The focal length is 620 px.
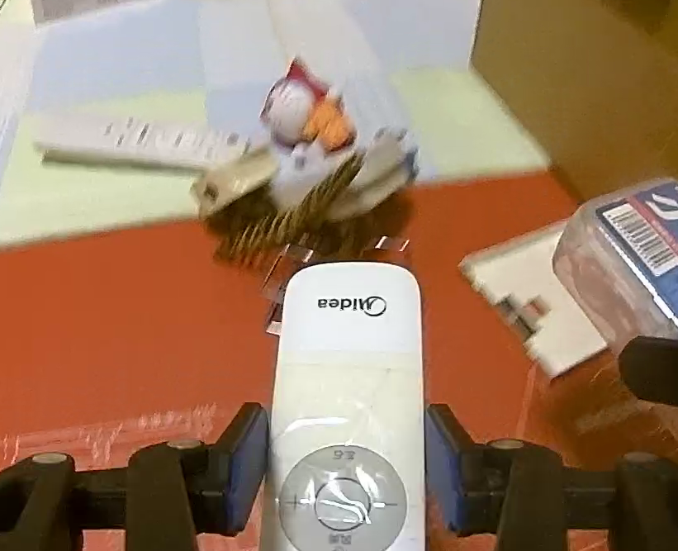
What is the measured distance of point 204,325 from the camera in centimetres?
31.2

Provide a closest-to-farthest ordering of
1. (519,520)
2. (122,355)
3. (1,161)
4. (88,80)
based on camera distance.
(519,520), (122,355), (1,161), (88,80)

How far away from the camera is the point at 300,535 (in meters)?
0.136

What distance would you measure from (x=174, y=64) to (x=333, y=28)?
151 mm

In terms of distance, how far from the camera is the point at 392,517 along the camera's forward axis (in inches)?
5.39

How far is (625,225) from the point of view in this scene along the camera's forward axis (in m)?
0.178

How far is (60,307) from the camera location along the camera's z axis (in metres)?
0.313

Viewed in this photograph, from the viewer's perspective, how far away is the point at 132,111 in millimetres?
433

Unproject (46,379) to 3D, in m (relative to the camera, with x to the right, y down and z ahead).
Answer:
(-0.146, 0.052, 0.281)

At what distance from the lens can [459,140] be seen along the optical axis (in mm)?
430

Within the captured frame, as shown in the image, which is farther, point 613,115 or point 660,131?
point 613,115

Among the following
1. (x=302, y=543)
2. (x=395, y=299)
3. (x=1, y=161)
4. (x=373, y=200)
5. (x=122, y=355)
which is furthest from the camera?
(x=1, y=161)

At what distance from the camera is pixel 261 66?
48.3 cm

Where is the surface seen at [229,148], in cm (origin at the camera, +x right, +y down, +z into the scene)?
(-7.1, -8.3, 39.3)

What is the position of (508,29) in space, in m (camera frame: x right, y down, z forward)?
(0.126, -0.184, 0.425)

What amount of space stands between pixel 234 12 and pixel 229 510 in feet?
1.768

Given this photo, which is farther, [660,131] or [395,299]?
[660,131]

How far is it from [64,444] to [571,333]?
0.868 ft

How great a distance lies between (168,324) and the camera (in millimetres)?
311

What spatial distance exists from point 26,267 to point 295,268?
0.159m

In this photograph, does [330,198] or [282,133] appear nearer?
[330,198]

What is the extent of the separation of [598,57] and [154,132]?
11.28 inches
